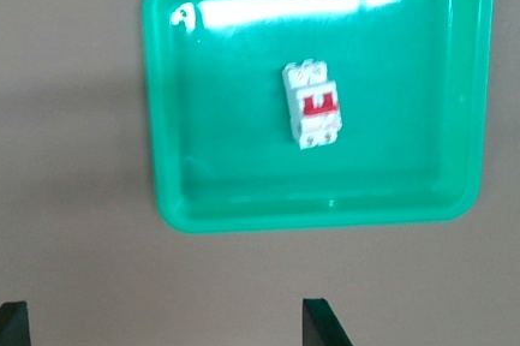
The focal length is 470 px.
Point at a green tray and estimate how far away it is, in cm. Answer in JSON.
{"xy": [398, 28], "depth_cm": 46.8}
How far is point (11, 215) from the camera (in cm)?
51.7
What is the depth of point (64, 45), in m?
0.48
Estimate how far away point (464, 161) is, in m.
0.47
